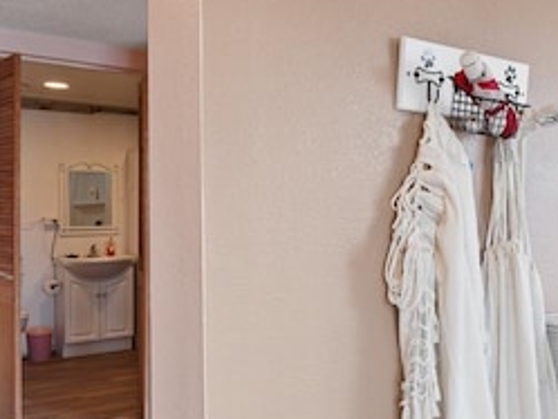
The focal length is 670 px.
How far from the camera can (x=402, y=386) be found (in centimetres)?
143

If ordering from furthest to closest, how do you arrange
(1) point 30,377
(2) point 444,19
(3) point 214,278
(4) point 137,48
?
1. (1) point 30,377
2. (4) point 137,48
3. (2) point 444,19
4. (3) point 214,278

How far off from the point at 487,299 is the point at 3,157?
2.98 meters

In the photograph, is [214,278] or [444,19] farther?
[444,19]

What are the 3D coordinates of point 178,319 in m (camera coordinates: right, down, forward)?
(-0.17, 0.21, 1.33)

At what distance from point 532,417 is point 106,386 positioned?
396 centimetres

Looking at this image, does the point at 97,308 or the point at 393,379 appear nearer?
the point at 393,379

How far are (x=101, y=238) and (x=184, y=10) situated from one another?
204 inches

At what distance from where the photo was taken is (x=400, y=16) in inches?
57.6

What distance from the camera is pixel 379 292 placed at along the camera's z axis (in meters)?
1.42

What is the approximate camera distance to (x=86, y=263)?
5934mm

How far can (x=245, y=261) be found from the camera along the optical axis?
1.28m

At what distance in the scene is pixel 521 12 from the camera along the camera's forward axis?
5.41 ft

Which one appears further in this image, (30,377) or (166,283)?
(30,377)

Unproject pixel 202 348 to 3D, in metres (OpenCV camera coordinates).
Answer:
(-0.12, 0.24, 1.24)

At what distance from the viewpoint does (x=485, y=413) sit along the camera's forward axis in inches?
54.2

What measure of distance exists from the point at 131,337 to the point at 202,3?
5335mm

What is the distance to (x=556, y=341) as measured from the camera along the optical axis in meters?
1.58

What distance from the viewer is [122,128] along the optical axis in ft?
20.3

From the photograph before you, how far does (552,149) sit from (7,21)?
9.46ft

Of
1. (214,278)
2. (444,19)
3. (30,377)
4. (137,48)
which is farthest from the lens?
(30,377)

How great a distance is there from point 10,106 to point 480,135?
9.25ft

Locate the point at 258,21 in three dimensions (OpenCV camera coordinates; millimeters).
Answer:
(-27, -351, 1295)
